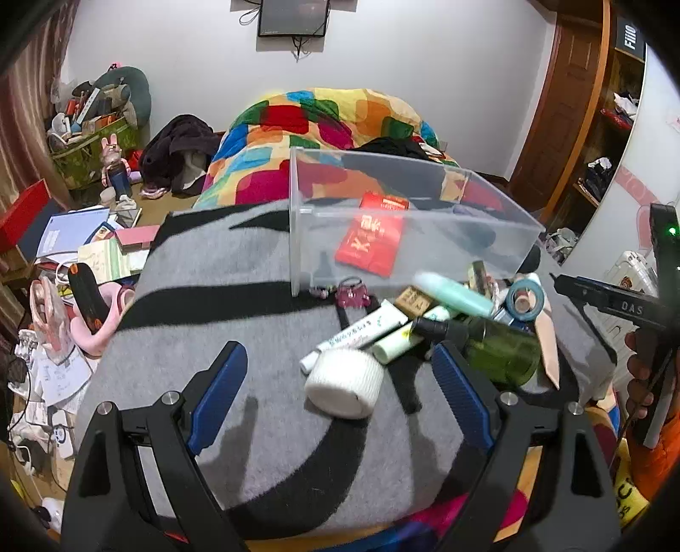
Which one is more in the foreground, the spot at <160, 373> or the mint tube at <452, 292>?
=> spot at <160, 373>
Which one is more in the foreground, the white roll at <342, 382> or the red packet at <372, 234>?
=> white roll
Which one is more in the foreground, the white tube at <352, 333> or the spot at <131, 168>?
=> white tube at <352, 333>
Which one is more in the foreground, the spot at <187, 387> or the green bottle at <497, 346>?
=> spot at <187, 387>
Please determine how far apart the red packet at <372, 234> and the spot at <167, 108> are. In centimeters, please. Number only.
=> 186.9
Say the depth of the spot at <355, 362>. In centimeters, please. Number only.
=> 12.5
